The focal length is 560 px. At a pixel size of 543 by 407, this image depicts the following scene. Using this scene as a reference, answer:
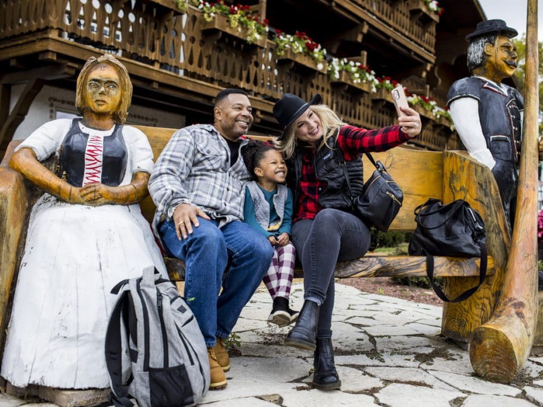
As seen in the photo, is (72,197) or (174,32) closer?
(72,197)

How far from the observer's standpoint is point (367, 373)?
297cm

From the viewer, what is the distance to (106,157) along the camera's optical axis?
279cm

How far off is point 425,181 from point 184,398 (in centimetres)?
244

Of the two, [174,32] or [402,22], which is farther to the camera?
[402,22]

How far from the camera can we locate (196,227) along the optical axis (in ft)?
8.59

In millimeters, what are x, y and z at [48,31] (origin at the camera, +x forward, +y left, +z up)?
(6155, 2421, 1871)

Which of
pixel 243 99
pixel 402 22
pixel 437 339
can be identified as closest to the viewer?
pixel 243 99

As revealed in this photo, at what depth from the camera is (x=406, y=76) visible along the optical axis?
1554cm

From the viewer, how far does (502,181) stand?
3633 millimetres

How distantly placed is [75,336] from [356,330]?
2.44m

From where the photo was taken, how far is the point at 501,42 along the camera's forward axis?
386 centimetres

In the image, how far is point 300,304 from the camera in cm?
540

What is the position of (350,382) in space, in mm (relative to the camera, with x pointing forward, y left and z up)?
(2794, -395, -890)

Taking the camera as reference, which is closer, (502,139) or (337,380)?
(337,380)

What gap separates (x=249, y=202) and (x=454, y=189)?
1.53 m

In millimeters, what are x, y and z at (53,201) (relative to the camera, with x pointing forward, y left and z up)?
(2684, 1030, 11)

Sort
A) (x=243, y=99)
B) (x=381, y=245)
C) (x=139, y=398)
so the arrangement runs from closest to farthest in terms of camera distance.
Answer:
(x=139, y=398) < (x=243, y=99) < (x=381, y=245)

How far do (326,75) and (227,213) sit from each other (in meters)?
7.97

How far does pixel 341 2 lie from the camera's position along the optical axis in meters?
11.3

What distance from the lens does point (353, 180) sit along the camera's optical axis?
10.1ft

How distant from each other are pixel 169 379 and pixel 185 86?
6.05 metres

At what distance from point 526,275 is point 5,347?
2.76 metres
